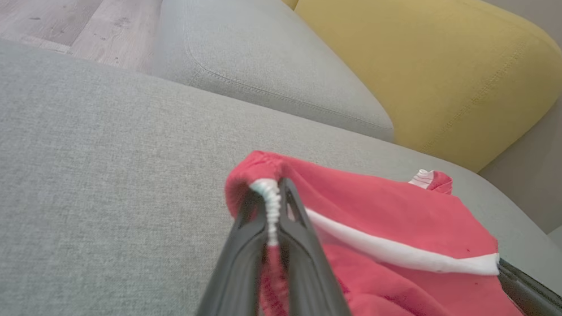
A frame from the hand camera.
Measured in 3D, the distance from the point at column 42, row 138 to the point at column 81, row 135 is 2.2 cm.
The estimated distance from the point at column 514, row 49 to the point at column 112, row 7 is 157.3 cm.
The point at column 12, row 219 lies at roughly 12.7 cm from the camera.
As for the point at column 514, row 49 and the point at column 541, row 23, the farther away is the point at column 541, row 23.
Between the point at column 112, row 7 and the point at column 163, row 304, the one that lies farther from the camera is the point at column 112, row 7.
